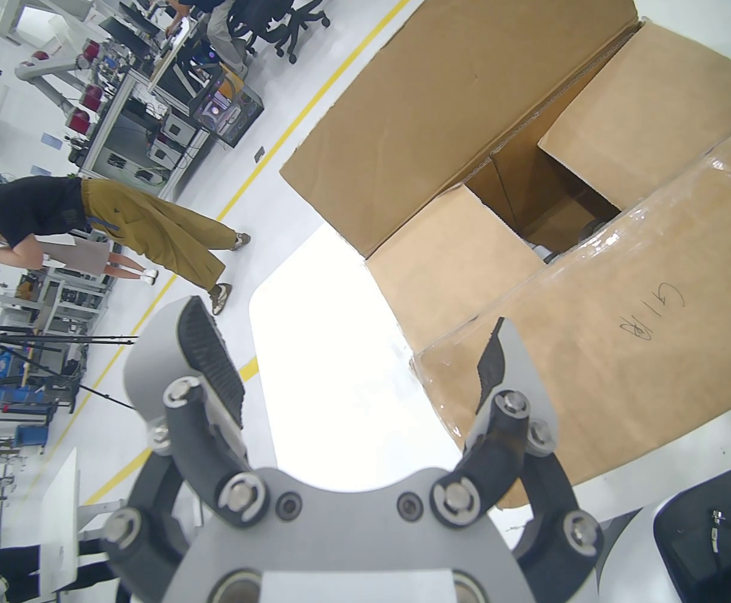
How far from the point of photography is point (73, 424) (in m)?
3.401

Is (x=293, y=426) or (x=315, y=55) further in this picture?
(x=315, y=55)

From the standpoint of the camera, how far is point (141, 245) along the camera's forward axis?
54.22 inches

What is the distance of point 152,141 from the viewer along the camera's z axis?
2695 mm

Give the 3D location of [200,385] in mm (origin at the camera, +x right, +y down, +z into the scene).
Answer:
(-49, 25, 82)

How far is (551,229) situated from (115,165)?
3871 millimetres

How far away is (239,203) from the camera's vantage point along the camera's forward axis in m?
2.208

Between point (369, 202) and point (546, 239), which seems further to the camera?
point (546, 239)

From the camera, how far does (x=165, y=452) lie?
75mm

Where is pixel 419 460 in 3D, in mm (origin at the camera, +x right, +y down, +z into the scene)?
(72, 213, 380)

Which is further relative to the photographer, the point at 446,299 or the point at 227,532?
the point at 446,299

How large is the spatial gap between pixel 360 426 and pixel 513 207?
14.62 inches

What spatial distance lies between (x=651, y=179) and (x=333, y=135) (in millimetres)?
257

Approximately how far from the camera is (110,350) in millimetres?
3293

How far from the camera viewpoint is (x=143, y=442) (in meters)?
2.116

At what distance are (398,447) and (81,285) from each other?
5151 millimetres

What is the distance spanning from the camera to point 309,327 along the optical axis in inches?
22.02

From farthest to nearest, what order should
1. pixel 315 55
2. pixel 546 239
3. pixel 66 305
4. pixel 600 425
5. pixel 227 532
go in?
pixel 66 305 → pixel 315 55 → pixel 546 239 → pixel 600 425 → pixel 227 532

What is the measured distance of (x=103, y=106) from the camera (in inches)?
93.66

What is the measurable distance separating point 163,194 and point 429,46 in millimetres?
3770

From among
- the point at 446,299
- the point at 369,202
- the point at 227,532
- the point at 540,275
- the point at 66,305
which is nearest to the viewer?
the point at 227,532

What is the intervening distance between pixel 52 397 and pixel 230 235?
4.139 metres

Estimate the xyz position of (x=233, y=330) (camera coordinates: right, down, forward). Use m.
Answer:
(-0.856, 0.190, 1.815)
